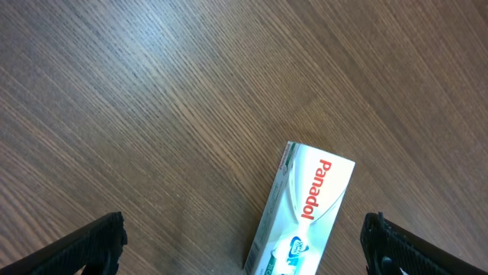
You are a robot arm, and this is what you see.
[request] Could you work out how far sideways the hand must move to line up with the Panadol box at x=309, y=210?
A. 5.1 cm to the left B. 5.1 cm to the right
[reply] B
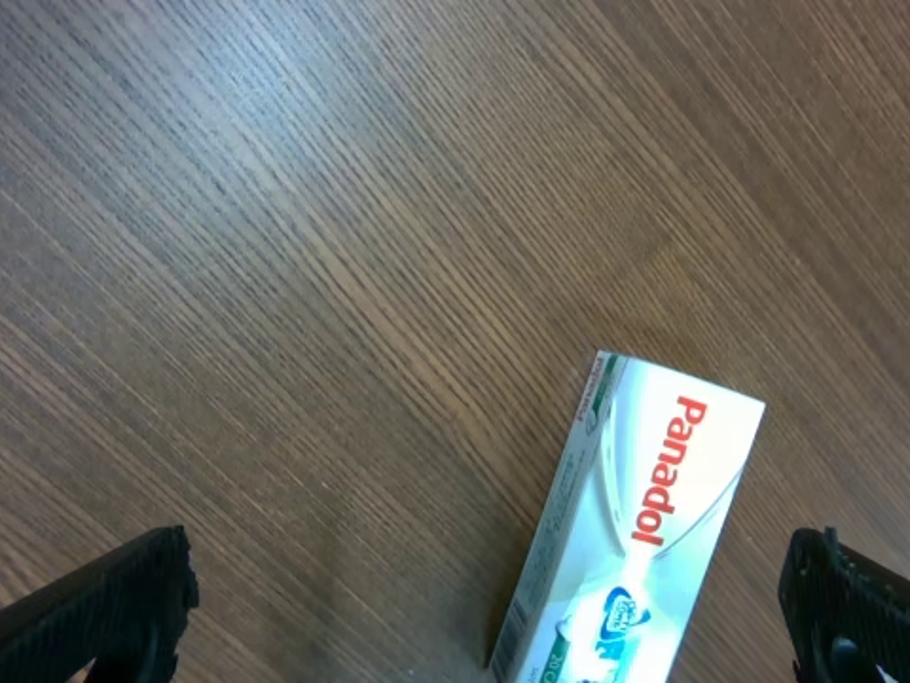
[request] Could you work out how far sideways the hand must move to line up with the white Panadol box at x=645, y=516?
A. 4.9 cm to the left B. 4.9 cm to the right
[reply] B
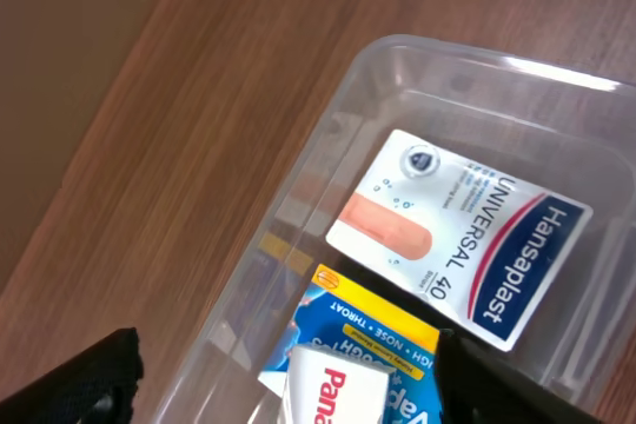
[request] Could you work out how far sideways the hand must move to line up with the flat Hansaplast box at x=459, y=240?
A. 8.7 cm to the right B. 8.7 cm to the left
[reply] A
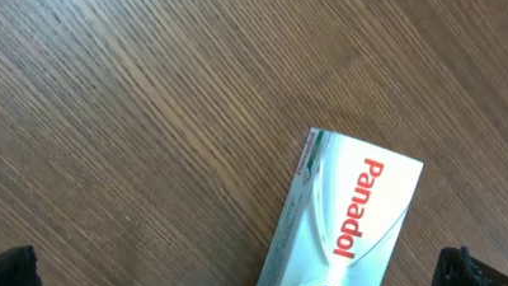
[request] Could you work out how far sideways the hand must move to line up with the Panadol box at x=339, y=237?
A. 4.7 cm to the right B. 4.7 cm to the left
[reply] A
